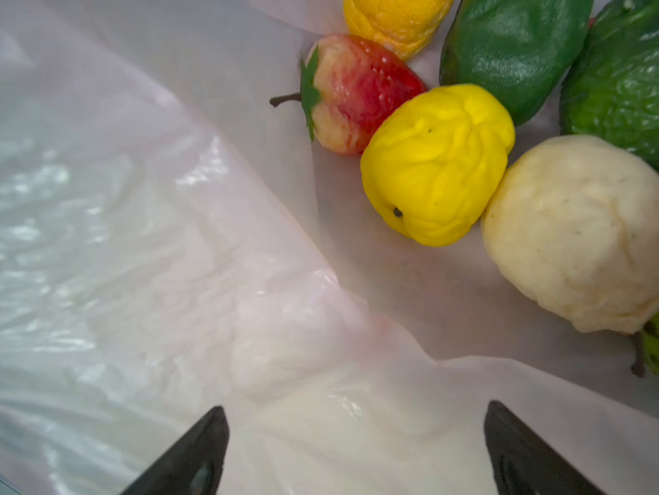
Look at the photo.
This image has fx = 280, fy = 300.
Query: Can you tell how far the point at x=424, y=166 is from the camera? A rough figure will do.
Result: 11 cm
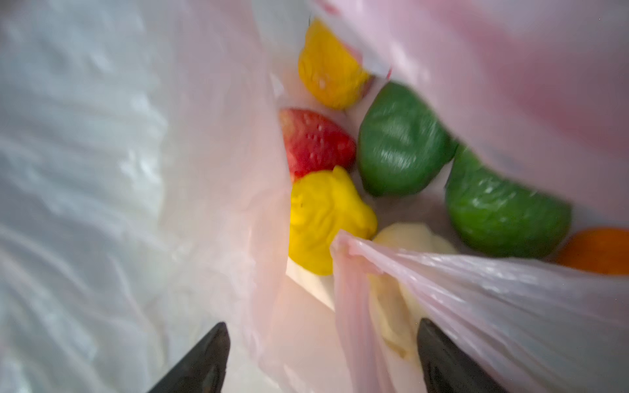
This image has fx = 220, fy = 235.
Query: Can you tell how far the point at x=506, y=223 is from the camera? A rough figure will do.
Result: 11 cm
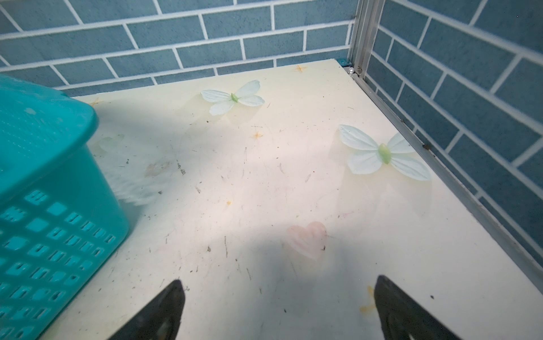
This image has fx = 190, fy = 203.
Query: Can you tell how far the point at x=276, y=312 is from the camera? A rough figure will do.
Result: 14 cm
